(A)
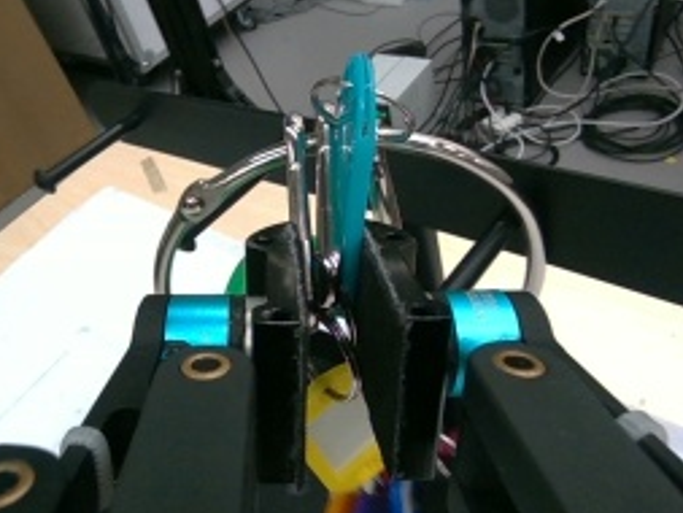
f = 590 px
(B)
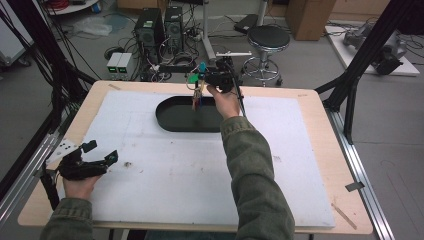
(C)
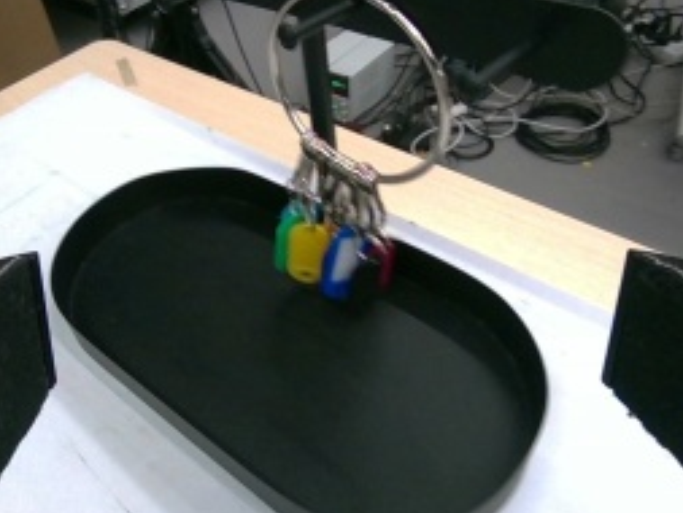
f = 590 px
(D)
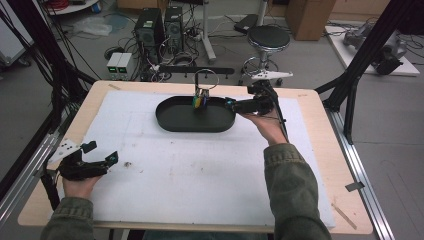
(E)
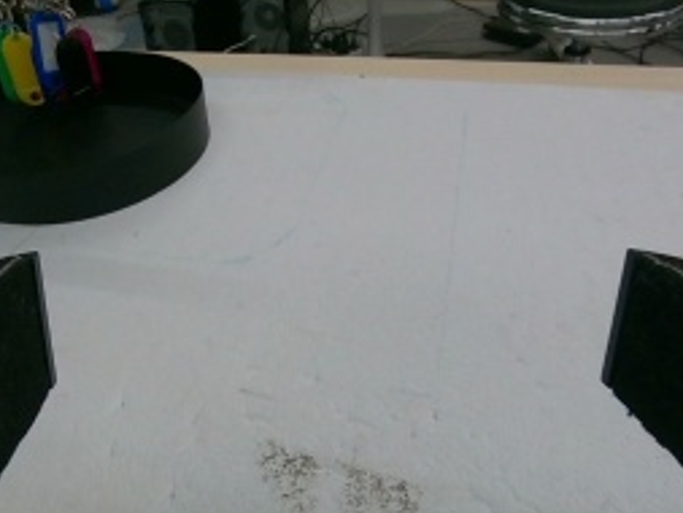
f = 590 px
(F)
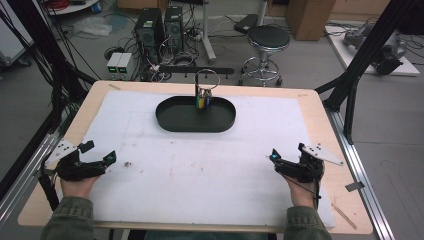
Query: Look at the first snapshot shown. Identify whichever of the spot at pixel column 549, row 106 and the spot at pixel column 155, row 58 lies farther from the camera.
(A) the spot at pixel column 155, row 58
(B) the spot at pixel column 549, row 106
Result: (A) the spot at pixel column 155, row 58
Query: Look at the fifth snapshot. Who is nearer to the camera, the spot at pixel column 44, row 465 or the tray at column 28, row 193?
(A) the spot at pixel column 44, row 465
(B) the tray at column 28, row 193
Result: (A) the spot at pixel column 44, row 465
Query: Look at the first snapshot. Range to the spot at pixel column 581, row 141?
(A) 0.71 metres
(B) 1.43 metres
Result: (B) 1.43 metres
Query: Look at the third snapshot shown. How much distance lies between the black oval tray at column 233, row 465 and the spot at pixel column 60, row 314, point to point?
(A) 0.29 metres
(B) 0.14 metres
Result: (B) 0.14 metres
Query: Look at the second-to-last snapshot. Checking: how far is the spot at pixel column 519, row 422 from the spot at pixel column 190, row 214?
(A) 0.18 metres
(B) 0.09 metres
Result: (A) 0.18 metres
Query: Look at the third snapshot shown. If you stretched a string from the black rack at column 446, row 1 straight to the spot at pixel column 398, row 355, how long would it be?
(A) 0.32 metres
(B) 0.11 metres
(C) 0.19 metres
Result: (C) 0.19 metres
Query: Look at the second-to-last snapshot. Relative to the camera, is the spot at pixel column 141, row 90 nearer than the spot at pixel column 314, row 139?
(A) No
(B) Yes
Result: (A) No
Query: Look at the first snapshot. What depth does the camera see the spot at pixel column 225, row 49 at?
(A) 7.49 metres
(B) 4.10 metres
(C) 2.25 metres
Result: (C) 2.25 metres
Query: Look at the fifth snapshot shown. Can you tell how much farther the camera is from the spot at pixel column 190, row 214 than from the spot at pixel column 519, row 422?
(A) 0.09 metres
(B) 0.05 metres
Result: (A) 0.09 metres
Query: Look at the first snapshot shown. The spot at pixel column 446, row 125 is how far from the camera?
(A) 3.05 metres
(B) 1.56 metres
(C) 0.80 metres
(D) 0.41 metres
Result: (B) 1.56 metres
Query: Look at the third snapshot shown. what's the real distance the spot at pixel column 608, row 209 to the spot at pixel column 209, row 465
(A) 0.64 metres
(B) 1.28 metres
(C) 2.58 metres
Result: (B) 1.28 metres
